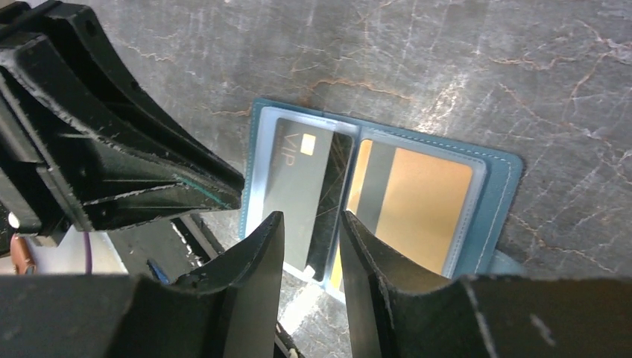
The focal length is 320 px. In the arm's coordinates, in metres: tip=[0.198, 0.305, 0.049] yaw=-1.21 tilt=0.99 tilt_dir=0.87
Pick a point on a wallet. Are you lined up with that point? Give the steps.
Wallet: pixel (424, 186)
Going straight down, the gripper lands at: (354, 207)
Error right in the image ~ 0.042 m
Error up in the image ~ 0.014 m
Image right, in the arm's axes = (cos(yaw), sin(yaw)) = (cos(-1.21), sin(-1.21)) = (0.353, -0.936)
Image up, in the arm's axes = (-sin(yaw), cos(yaw)) = (0.936, 0.353)
Move = error right * image right + error up * image up = 0.042 * (0.353, -0.936) + 0.014 * (0.936, 0.353) = (0.028, -0.034) m
Goal = tip + move = (0.198, 0.305) + (0.028, -0.034) = (0.226, 0.271) m
Length of the move = sqrt(0.028**2 + (-0.034)**2) = 0.044 m
Lined up (within 0.02 m)? 0.044 >= 0.02, so no
